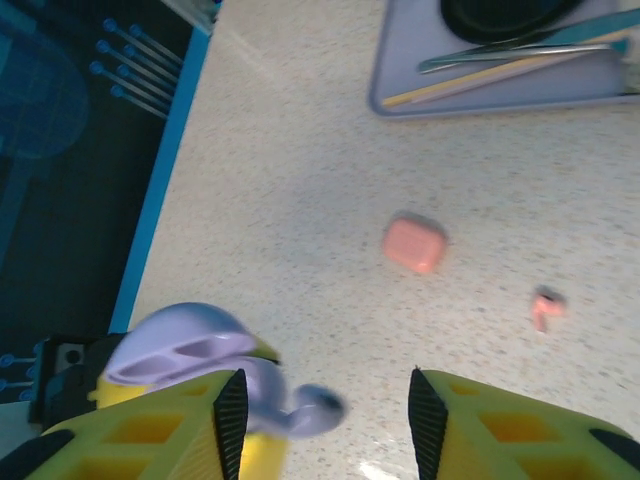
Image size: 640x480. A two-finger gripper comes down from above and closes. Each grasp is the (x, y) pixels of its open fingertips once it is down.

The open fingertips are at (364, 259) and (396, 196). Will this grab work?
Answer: No

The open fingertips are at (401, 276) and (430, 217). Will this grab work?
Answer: Yes

